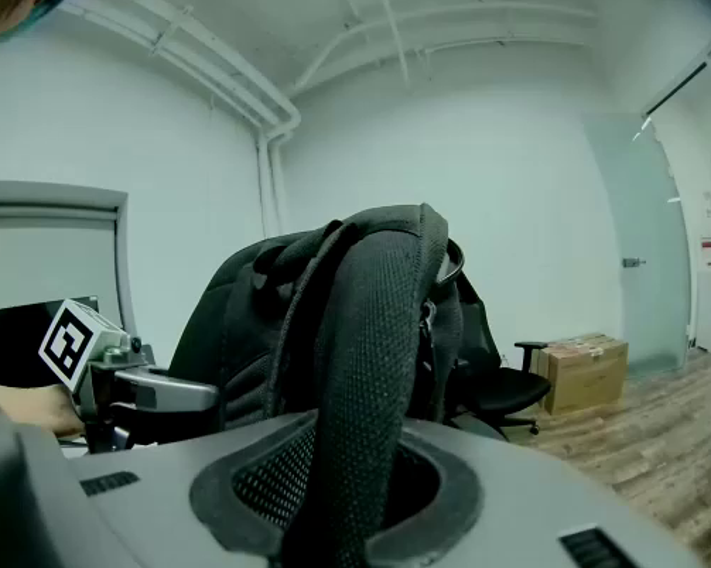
Weighing the surface at 512,209 against the surface at 331,175 for camera distance, the nearer is the surface at 512,209.
Straight-line distance, the surface at 342,116 to the surface at 458,170: 1.37 metres.
Measured from the camera, the closer of the surface at 209,173 and the surface at 342,116 is the surface at 209,173.
The depth of the surface at 498,407 is 0.89 metres.
The surface at 458,170 has a depth from the camera of 1.77 metres.
Measured from the camera, the surface at 368,191 is 1.98 metres away.
The vector from the surface at 368,191 to the surface at 498,407 has a length of 1.95 metres.
The distance separating the surface at 209,173 and the surface at 512,209 is roughly 2.51 metres.
